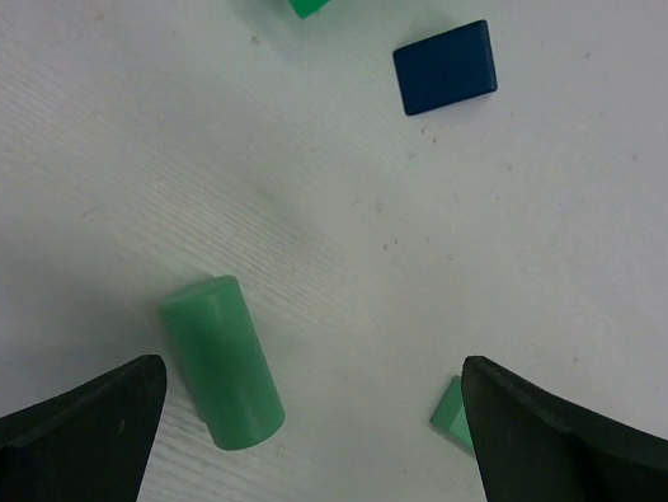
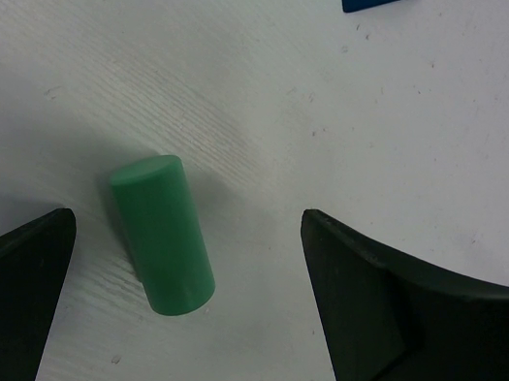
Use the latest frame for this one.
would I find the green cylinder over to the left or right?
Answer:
Left.
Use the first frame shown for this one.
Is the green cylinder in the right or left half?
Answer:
Left.
